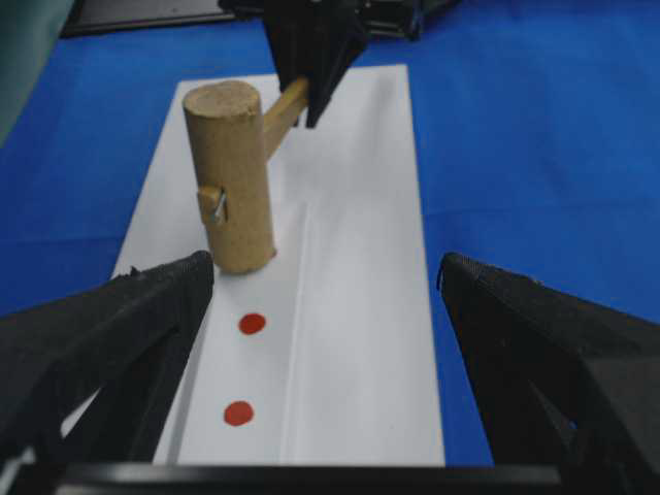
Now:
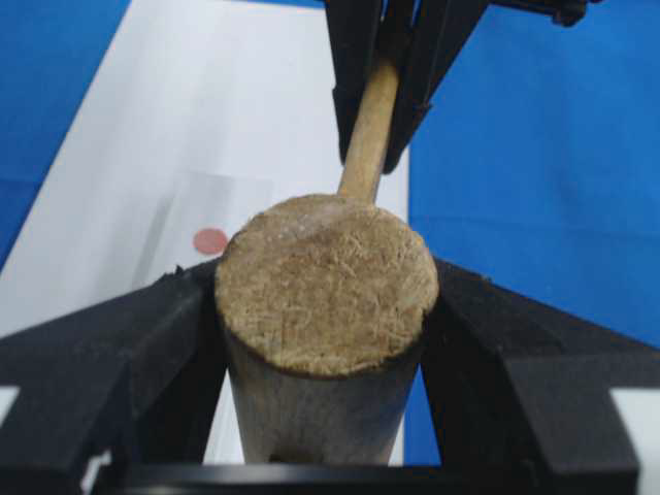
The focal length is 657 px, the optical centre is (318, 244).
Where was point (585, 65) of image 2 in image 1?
[567, 65]
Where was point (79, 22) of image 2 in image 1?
[136, 108]
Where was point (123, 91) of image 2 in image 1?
[179, 153]
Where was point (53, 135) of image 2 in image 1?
[128, 195]
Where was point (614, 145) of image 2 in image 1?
[602, 124]
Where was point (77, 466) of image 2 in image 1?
on the gripper
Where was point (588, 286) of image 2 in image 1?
[595, 236]
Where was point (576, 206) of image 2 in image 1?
[576, 176]
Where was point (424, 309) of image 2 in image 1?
moved
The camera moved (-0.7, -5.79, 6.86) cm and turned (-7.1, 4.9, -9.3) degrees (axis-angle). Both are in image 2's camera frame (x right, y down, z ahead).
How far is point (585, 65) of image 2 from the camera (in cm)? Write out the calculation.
Same point in image 1: (567, 65)
Lens distortion: small
Corrected for the turn = (567, 65) rotated by (7.1, -4.9, 9.3) degrees = (545, 21)
Disparity in y = 21 - 65 = -44 px
Pixels from centre = 21 - 244 = -223 px
Depth = (focal length · move down - pixels from centre · move ahead) / disparity = (657 · (-5.79) - (-223) · 6.86) / (-44) = (-3804.03 - (-1529.78)) / (-44) = -2274.25 / (-44) = 51.7 cm
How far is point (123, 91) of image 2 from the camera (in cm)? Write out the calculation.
Same point in image 1: (179, 153)
Lens distortion: small
Corrected for the turn = (179, 153) rotated by (7.1, -4.9, 9.3) degrees = (139, 38)
Disparity in y = 38 - 91 = -53 px
Pixels from centre = 38 - 244 = -206 px
Depth = (focal length · move down - pixels from centre · move ahead) / disparity = (657 · (-5.79) - (-206) · 6.86) / (-53) = (-3804.03 - (-1413.16)) / (-53) = -2390.87 / (-53) = 45.1 cm
